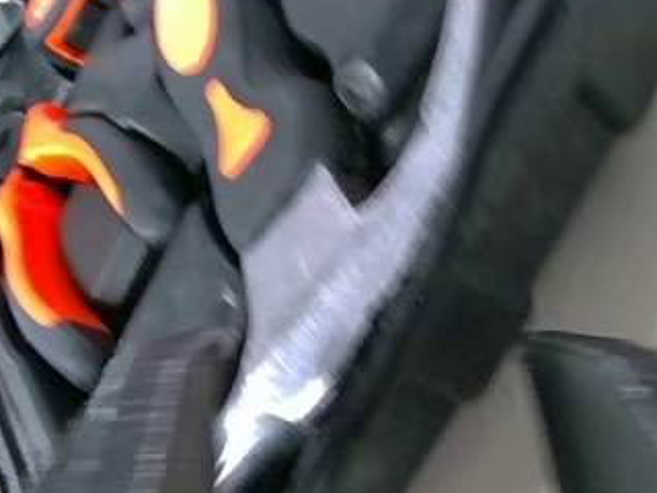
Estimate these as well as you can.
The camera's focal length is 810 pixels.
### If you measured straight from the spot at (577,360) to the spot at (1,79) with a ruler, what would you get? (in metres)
That's roughly 0.226 m.

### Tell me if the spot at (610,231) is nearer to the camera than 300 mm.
Yes

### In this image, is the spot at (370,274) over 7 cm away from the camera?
Yes

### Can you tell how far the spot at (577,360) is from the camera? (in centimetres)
About 9.7 cm from the camera.

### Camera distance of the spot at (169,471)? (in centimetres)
Roughly 7.3 cm.

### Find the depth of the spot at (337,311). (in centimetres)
I'd say 11.8 cm.

